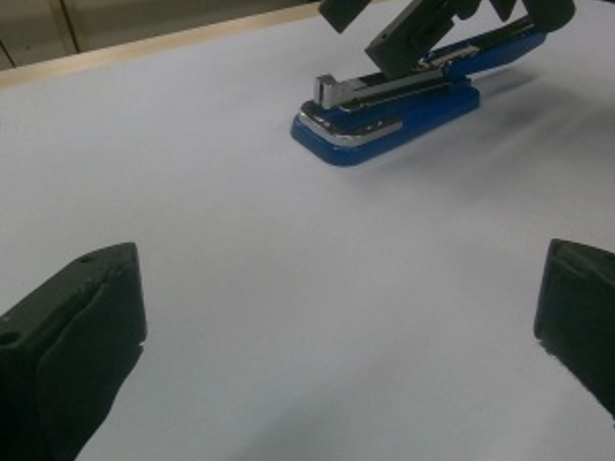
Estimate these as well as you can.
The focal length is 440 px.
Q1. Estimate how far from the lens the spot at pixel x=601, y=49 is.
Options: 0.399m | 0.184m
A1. 0.399m

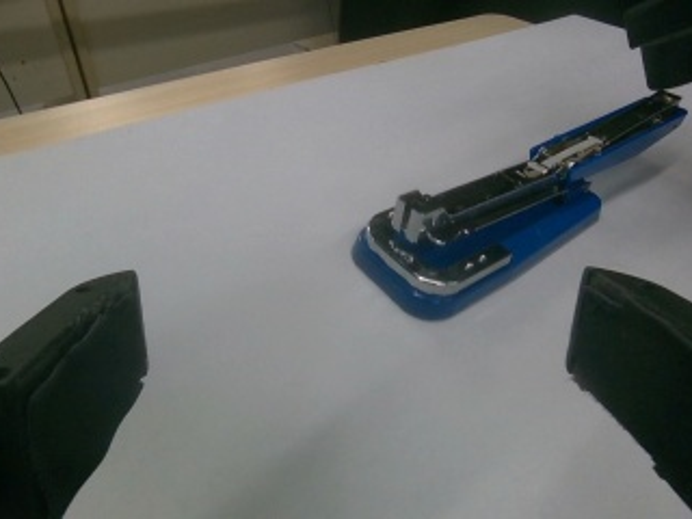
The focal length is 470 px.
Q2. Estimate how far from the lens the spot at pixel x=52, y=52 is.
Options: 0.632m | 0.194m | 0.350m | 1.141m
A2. 1.141m

